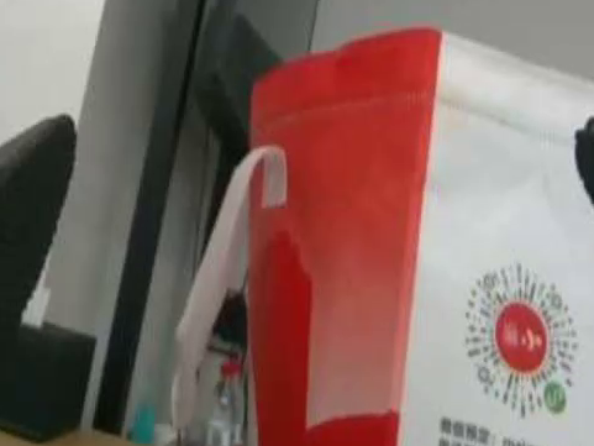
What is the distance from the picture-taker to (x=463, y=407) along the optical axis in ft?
0.864

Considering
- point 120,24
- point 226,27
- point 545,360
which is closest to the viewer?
point 545,360

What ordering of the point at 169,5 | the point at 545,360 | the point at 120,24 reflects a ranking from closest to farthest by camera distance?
the point at 545,360 < the point at 120,24 < the point at 169,5

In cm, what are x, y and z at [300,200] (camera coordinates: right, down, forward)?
(0.2, -0.9, 30.9)

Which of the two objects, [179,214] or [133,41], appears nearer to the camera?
[133,41]

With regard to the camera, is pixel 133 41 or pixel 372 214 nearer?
pixel 372 214

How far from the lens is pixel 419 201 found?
0.278 metres

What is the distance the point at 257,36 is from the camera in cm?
100.5

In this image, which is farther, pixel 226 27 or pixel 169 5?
pixel 169 5

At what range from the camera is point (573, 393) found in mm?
263

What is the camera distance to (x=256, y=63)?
1040mm

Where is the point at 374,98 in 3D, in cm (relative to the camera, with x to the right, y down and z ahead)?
(3.9, -4.7, 29.3)

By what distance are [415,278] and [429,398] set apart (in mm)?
39

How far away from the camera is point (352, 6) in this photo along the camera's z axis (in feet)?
9.202

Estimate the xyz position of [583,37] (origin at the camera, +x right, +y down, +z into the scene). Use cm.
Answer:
(134.7, -65.3, 275.3)

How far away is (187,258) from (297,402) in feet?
3.627

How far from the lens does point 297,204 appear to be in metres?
0.310

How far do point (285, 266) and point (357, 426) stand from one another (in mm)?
70

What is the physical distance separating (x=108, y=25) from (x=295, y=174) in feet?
2.345

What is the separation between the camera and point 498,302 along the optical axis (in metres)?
0.268

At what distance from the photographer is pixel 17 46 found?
2.975 ft

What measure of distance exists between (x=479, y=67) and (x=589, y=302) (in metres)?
0.094

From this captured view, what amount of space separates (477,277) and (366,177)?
6.1 centimetres
